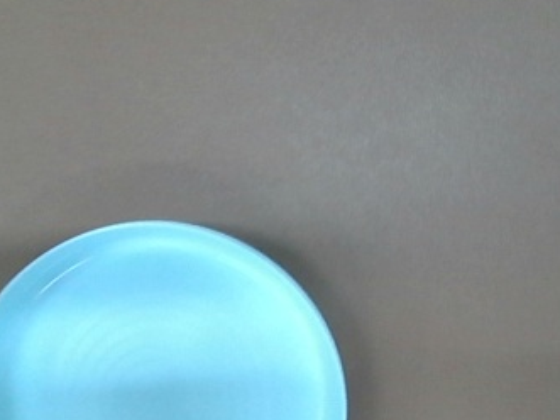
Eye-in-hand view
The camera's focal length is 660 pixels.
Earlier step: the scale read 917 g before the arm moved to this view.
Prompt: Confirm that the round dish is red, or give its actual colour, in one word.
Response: Blue

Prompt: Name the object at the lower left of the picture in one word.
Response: Plate

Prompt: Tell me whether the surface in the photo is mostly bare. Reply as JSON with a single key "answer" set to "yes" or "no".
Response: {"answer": "yes"}

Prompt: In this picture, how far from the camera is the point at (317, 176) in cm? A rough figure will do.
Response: 33 centimeters

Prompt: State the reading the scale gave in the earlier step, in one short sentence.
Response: The scale read 917 g.

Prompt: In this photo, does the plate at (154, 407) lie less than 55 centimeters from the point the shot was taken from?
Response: Yes

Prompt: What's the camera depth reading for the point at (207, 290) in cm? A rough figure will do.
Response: 32 centimeters

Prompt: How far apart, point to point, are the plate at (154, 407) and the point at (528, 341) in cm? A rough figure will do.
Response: 19 centimeters

